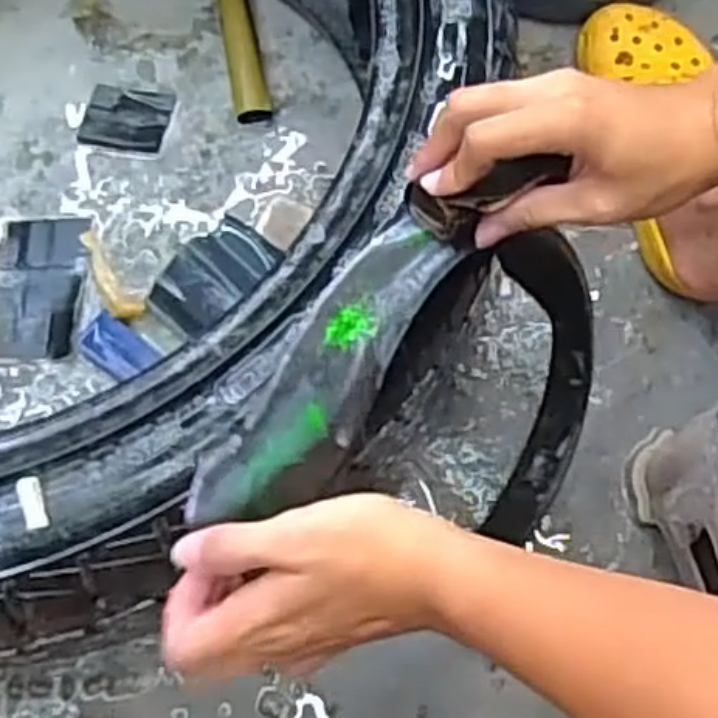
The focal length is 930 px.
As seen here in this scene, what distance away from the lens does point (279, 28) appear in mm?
819

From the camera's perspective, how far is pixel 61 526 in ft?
1.474

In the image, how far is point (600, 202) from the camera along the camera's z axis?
403mm

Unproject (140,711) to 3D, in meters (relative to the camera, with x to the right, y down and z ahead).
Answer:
(-0.140, 0.217, 0.661)

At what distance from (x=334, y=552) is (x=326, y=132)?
1.531 feet

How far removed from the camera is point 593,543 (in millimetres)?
688

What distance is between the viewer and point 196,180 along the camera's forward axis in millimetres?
772

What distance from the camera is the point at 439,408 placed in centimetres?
71.0

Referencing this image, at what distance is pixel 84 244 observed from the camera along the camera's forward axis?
0.756 meters

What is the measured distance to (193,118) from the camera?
78.9 centimetres

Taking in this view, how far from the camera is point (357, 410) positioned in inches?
16.37

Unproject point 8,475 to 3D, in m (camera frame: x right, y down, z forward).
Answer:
(-0.161, 0.049, 0.452)

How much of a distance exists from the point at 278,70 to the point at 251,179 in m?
0.112

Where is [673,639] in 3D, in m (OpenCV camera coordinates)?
(0.104, 0.089, 0.330)

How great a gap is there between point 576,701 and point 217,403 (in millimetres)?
202

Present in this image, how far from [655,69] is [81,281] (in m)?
0.498
